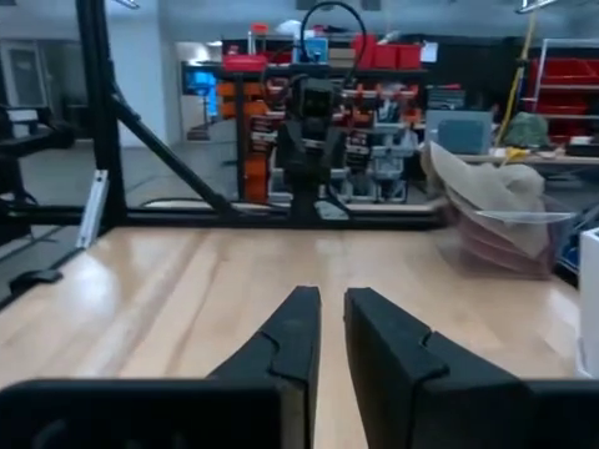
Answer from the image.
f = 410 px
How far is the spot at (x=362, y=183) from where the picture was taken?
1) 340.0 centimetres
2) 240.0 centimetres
2)
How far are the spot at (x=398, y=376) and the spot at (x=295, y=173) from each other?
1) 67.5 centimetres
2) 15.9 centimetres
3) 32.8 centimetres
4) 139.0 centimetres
1)
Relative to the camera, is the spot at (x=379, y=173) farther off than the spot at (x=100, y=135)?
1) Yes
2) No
1)
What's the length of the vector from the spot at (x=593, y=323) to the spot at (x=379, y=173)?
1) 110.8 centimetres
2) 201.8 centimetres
2)
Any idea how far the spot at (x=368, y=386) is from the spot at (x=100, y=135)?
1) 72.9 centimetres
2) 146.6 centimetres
1)
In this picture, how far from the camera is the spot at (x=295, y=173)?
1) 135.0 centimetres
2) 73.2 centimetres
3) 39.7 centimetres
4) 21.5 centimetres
2)
